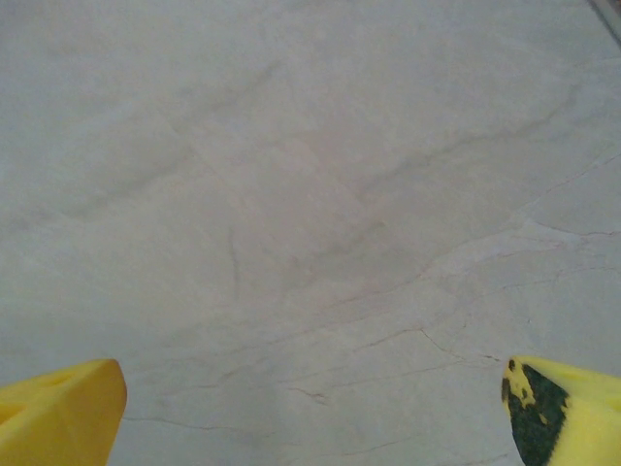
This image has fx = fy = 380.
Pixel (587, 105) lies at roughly 25.3 cm from the camera.
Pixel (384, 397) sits 19.7 cm from the camera.
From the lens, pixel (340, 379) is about 20.1 cm away.
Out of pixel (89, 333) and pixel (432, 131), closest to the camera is pixel (89, 333).
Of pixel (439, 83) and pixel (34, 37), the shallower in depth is pixel (439, 83).
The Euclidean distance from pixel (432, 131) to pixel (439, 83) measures 4.3 cm.
